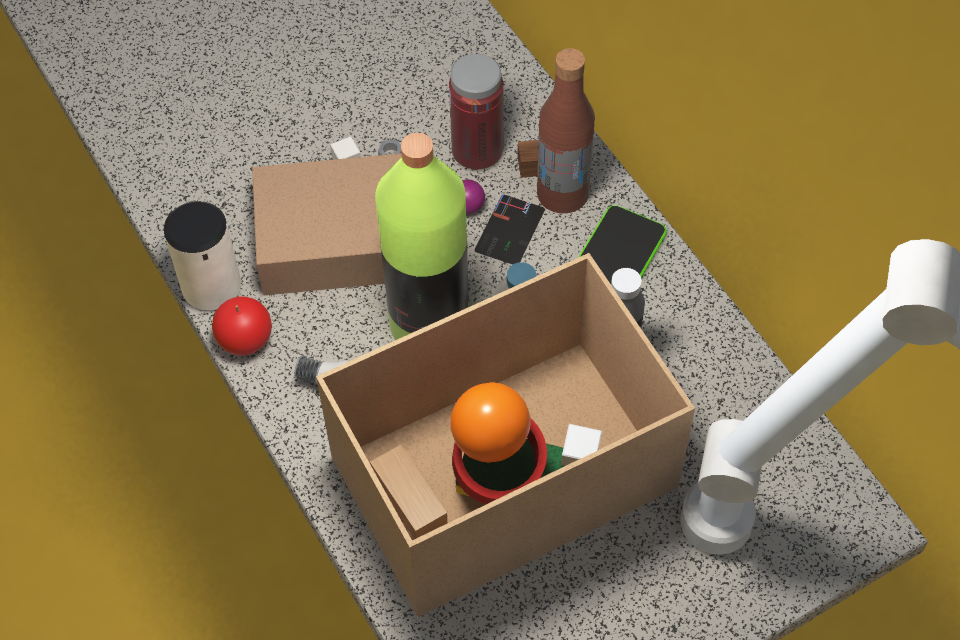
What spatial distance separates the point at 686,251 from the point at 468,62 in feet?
1.057

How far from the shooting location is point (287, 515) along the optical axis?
2451 mm

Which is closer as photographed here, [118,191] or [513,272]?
[513,272]

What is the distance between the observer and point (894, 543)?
163.3 centimetres

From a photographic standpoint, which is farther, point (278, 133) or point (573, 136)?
point (278, 133)

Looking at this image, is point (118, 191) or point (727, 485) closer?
point (727, 485)

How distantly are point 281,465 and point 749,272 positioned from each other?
1205mm

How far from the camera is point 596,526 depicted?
164.1cm

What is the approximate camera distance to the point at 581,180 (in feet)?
5.931

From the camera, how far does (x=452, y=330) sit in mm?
1595

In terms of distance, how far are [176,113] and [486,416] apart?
644mm

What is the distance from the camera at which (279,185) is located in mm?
1798

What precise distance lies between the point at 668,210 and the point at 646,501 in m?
1.157

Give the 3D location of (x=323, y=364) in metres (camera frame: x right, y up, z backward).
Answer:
(-0.165, -0.047, -1.710)

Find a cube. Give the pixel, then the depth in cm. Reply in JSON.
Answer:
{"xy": [528, 158], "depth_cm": 185.6}

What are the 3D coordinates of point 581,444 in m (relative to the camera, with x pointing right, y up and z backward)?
(0.102, -0.125, -1.623)

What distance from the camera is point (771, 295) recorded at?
8.692ft

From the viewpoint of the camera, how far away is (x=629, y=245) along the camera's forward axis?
181.7 cm

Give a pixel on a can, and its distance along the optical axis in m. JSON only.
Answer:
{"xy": [202, 254], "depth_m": 1.691}
